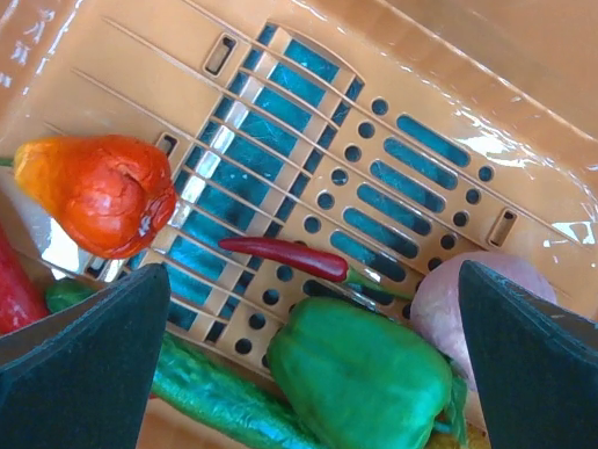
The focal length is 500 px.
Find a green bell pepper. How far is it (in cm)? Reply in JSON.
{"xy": [370, 384], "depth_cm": 22.8}
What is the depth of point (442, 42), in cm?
25.4
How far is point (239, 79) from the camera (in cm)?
27.8
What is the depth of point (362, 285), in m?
0.291
